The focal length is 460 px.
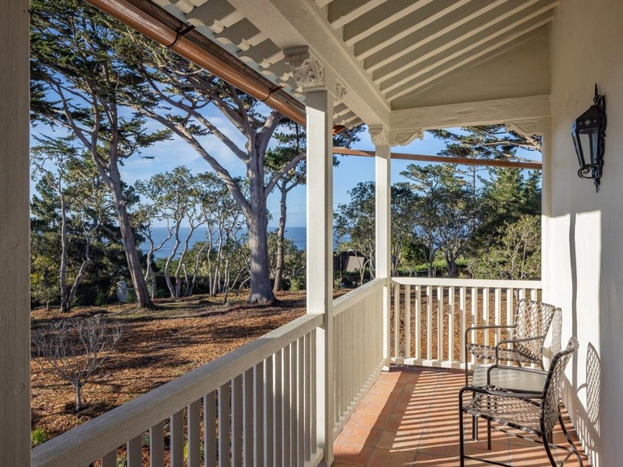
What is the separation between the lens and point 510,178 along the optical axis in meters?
8.41

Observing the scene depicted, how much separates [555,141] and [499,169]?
203 inches

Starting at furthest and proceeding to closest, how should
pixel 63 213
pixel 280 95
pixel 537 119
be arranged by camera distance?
pixel 63 213 → pixel 537 119 → pixel 280 95

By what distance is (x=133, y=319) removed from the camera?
7.40 meters

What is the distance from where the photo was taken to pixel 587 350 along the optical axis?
2563mm

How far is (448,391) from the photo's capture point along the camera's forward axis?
391 cm

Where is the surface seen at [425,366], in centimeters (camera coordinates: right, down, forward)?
(115, 134, 456)

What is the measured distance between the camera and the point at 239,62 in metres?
2.67

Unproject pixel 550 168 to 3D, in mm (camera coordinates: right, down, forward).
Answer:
(2049, -559, 3878)

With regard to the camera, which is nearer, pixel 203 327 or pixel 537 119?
pixel 537 119

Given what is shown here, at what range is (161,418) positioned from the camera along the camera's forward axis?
1.28 meters

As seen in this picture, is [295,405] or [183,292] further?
[183,292]

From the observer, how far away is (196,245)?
26.4ft

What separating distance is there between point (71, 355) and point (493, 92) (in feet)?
19.9

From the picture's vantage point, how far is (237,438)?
181 centimetres

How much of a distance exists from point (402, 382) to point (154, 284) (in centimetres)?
515

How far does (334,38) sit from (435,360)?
3256 mm

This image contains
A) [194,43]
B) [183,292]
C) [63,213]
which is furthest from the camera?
[183,292]

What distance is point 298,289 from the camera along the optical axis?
9461 mm

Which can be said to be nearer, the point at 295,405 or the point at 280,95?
the point at 295,405

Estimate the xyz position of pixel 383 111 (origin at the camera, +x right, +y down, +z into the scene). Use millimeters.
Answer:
(650, -1091, 4077)

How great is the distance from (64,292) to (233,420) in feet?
18.8

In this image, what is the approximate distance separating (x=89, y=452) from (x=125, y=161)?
7.32m
